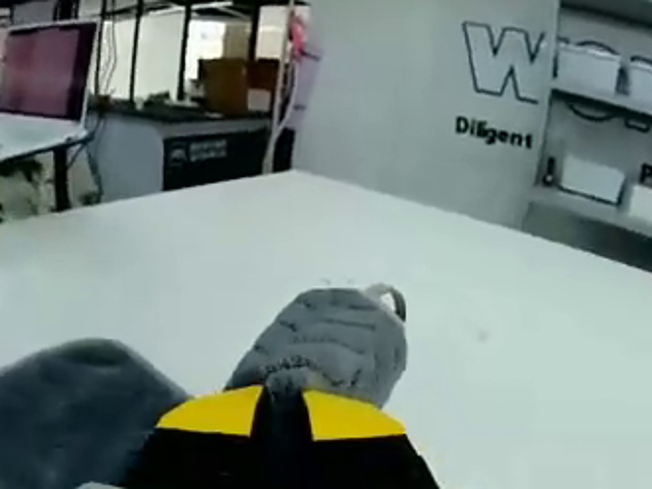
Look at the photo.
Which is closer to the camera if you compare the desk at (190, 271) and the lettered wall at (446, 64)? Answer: the desk
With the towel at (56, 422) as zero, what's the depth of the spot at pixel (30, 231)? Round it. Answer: 13 inches
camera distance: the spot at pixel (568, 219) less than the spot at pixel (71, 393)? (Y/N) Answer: N
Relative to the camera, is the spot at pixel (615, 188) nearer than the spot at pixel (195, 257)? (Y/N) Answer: N
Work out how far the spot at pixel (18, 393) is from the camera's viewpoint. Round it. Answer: 9 inches
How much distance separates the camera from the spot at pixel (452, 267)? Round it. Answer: 28 inches
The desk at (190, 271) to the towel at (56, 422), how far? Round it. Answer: 13 inches
